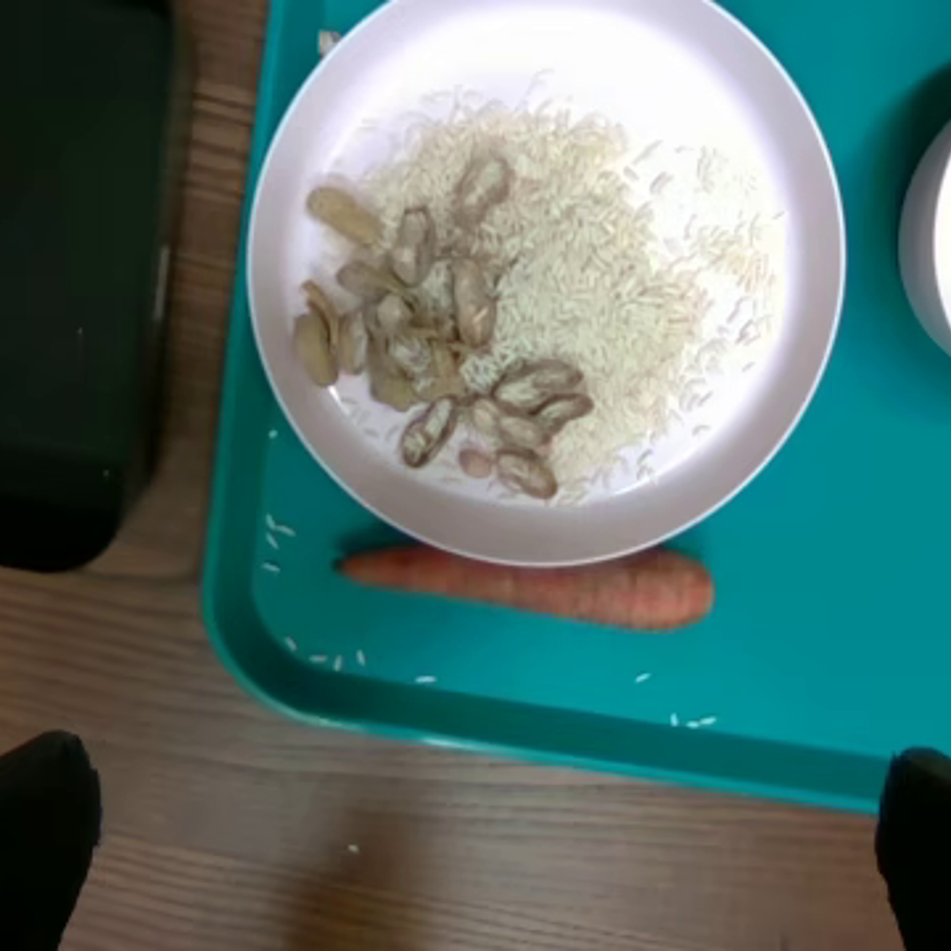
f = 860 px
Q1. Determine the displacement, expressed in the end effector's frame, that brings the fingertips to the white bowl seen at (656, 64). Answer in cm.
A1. You'd move 5.2 centimetres right, 7.1 centimetres up and 22.6 centimetres forward.

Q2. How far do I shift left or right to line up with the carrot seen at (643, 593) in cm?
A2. Roughly 5.1 centimetres right.

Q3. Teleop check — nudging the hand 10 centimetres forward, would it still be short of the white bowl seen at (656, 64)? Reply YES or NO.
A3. YES.

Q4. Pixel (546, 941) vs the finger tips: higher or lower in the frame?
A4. Pixel (546, 941) is lower in the frame.

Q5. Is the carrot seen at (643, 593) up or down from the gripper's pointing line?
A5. For pointing at the carrot seen at (643, 593), the required vertical shift in gripper coordinates is down.

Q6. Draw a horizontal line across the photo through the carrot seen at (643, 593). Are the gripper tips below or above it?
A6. In the photo, the gripper tips are below the carrot seen at (643, 593).

